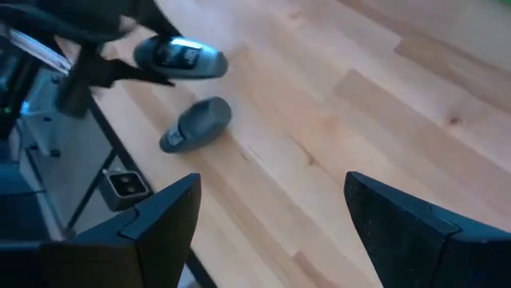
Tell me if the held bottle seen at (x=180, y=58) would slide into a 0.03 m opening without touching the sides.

no

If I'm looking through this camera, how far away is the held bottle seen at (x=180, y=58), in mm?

approx. 251 mm

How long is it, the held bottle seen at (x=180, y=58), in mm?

approx. 95 mm

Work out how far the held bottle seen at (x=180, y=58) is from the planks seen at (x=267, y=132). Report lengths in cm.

approx. 11.6 cm

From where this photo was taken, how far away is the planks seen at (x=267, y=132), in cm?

approx. 28.3 cm

